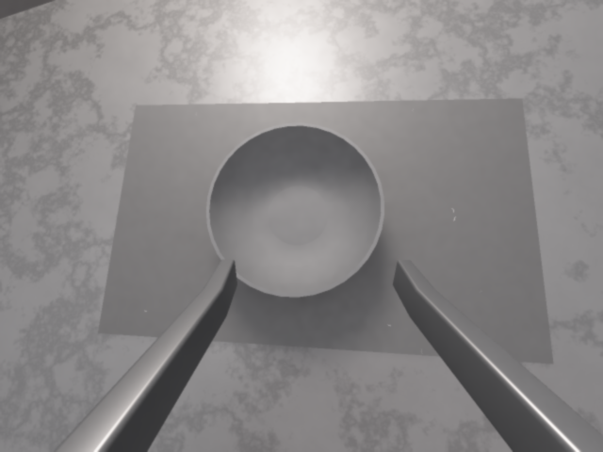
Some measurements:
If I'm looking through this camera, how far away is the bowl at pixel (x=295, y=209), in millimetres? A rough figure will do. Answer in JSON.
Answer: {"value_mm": 274}
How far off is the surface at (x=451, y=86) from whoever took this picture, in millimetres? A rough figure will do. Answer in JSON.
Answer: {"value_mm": 288}
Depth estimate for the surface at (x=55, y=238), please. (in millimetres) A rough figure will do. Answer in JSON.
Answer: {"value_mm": 297}
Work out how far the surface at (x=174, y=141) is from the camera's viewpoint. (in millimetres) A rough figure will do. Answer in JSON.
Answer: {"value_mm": 305}
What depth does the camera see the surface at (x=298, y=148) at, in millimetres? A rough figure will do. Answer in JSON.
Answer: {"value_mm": 265}
